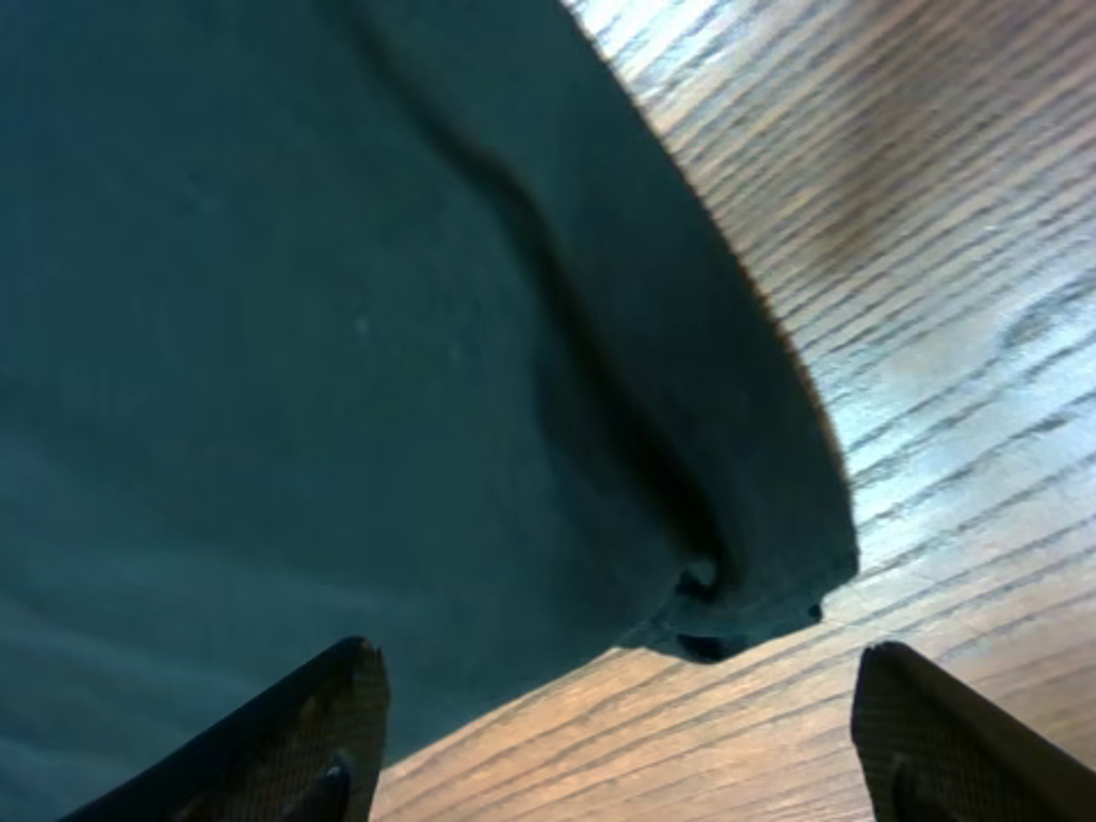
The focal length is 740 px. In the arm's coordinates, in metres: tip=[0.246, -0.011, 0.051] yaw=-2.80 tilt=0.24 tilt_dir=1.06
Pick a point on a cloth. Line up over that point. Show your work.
Cloth: at (348, 377)
Going straight down, the gripper lands at: (678, 414)
Error right in the picture ≈ -0.070 m
Error up in the picture ≈ -0.001 m
Picture right, in the arm's axes = (cos(yaw), sin(yaw)) = (cos(-2.80), sin(-2.80)) = (-0.942, -0.335)
Picture up, in the arm's axes = (-sin(yaw), cos(yaw)) = (0.335, -0.942)
Move = error right × picture right + error up × picture up = -0.070 × (-0.942, -0.335) + (-0.001) × (0.335, -0.942) = (0.066, 0.024) m
New position = tip + move = (0.246, -0.011) + (0.066, 0.024) = (0.312, 0.013) m
Distance to move = √(0.066² + 0.024²) = 0.070 m
Lined up before moving (within 0.02 m)? 0.070 ≥ 0.02, so no
